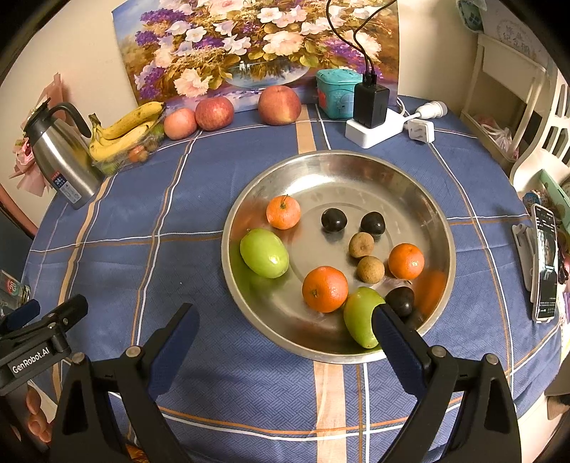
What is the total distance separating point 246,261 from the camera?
19.9 centimetres

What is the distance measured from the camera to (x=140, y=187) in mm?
319

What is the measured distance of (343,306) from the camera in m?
0.190

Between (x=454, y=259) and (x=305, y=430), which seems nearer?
(x=305, y=430)

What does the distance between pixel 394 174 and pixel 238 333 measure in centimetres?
24.6

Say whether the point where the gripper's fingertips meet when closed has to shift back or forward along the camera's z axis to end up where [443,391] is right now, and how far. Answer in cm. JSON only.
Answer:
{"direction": "back", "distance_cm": 8.8}

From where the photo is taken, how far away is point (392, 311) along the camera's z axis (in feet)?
0.302

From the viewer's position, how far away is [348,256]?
21.7cm

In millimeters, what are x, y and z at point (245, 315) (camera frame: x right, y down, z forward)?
(-31, 57, 167)

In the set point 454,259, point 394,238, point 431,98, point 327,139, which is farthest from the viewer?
point 431,98

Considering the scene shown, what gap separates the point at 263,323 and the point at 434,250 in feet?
0.607

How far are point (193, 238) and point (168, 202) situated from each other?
9.1 centimetres

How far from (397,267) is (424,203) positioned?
9.0 cm

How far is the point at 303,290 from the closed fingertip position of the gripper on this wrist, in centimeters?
5.5

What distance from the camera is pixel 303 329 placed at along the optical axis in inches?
7.03

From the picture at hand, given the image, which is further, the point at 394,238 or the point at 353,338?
the point at 394,238

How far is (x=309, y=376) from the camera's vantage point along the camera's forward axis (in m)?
0.163

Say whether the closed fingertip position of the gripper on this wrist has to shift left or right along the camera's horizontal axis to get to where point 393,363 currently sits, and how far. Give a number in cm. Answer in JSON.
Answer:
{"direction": "right", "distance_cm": 4.7}

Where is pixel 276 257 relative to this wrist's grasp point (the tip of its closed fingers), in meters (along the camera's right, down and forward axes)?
(-0.008, -0.025, 0.064)

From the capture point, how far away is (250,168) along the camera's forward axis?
292 mm

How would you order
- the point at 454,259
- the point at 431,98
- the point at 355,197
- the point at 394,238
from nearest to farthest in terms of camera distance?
the point at 454,259 → the point at 394,238 → the point at 355,197 → the point at 431,98

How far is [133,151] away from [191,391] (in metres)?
0.430

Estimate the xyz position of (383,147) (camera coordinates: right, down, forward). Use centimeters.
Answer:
(15.7, -15.4, 29.7)

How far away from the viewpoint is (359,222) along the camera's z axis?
23.5cm

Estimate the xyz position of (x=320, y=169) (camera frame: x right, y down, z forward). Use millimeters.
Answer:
(45, -94, 258)

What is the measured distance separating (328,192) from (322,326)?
0.157 metres
